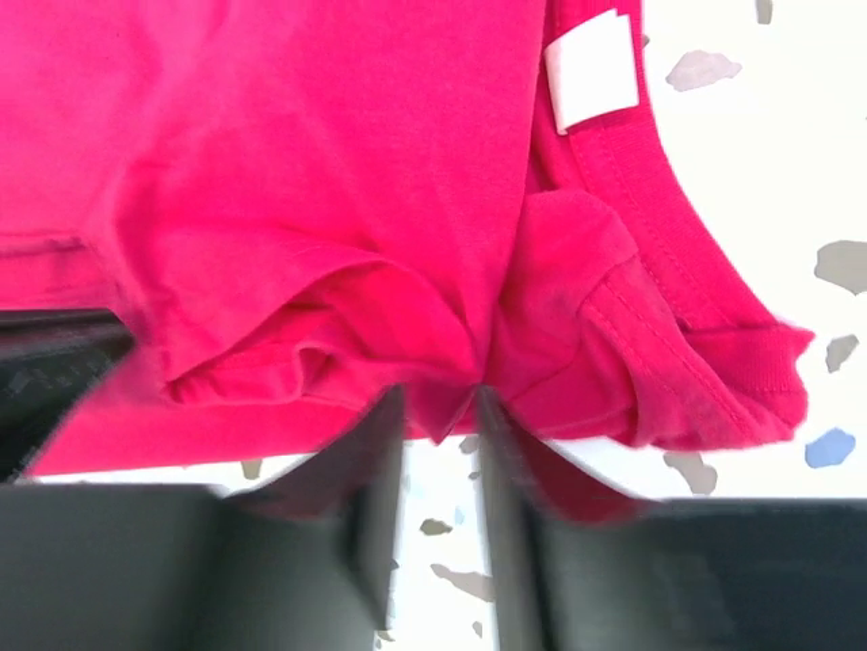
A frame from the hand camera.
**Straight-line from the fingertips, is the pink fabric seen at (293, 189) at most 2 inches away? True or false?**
False.

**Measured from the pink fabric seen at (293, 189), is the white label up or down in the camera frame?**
Up.

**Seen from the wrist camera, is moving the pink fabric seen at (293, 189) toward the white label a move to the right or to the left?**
Right.

